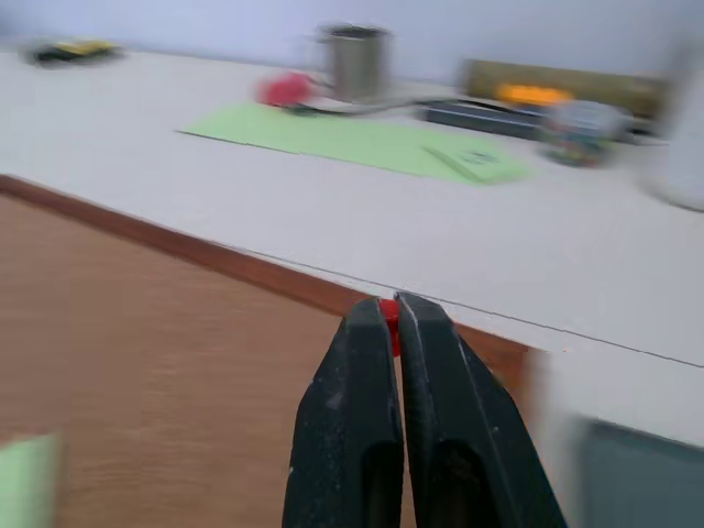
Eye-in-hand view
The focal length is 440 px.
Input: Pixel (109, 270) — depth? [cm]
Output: Maybe 23.9 centimeters.
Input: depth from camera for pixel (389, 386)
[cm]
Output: Depth: 6.5 centimeters.
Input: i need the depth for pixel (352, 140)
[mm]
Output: About 416 millimeters.
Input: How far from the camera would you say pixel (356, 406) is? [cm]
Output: Maybe 6.2 centimeters.
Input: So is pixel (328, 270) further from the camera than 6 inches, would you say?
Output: Yes
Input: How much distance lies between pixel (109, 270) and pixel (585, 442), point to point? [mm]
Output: Looks like 245 millimeters.
